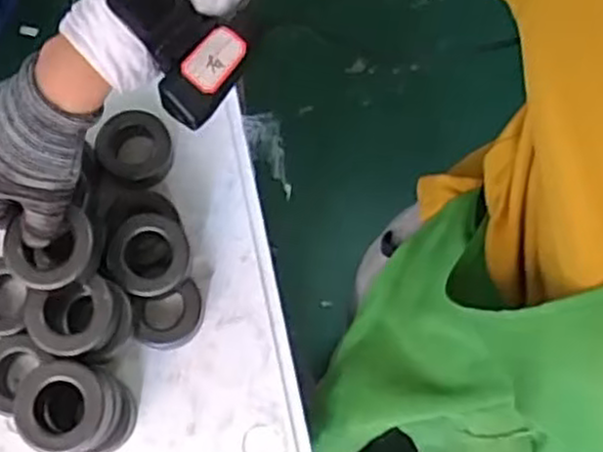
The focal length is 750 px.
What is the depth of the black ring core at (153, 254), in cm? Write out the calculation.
Edge pixels: (149, 211), (149, 299)
True size ~ 6.5 cm
Size in the image = 299 - 211 = 88 px
Depth = focal length * true size / size in the image = 750 * 6.5 / 88 = 55.4 cm
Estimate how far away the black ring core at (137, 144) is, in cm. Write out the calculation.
Edge pixels: (92, 149), (173, 149)
True size ~ 6.7 cm
Size in the image = 173 - 92 = 81 px
Depth = focal length * true size / size in the image = 750 * 6.7 / 81 = 62.0 cm
